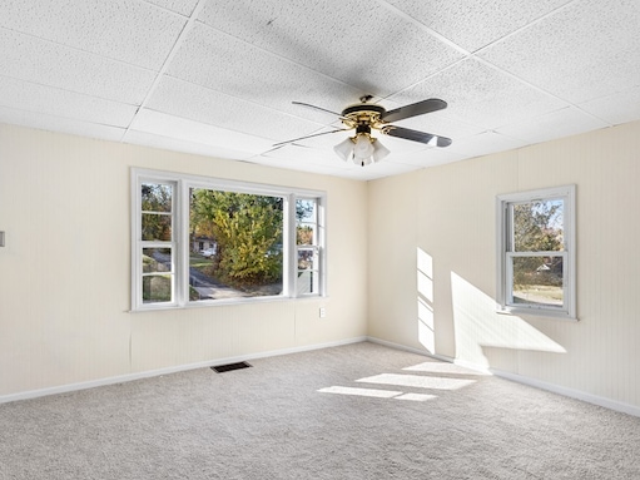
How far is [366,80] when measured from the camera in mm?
2558

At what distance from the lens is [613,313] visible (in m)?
3.37

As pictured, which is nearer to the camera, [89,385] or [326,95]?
[326,95]

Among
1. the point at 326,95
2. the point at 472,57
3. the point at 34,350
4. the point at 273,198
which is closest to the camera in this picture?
the point at 472,57

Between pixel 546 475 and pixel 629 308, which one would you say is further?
pixel 629 308

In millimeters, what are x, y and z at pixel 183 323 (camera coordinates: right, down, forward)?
(-1529, 943, 4351)

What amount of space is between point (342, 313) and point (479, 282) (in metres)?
2.01

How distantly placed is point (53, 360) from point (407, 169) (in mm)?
4447

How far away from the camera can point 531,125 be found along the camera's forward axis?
342 cm

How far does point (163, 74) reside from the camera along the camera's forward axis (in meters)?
2.53

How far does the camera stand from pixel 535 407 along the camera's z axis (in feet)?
10.9

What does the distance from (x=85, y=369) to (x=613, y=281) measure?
4930 mm

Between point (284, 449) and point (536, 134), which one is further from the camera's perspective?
point (536, 134)

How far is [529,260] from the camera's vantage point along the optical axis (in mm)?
4074

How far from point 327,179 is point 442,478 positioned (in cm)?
399

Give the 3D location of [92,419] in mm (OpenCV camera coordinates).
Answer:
(-1807, 1421, 3058)

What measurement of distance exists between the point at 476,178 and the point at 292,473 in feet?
11.8

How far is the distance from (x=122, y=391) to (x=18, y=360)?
92 centimetres

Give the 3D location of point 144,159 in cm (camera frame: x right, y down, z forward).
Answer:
(-185, -84, 416)

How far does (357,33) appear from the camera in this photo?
203cm

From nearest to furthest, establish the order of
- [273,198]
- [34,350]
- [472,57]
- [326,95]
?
[472,57], [326,95], [34,350], [273,198]

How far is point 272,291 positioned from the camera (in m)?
5.44

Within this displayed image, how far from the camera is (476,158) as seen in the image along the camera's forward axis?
4.49m
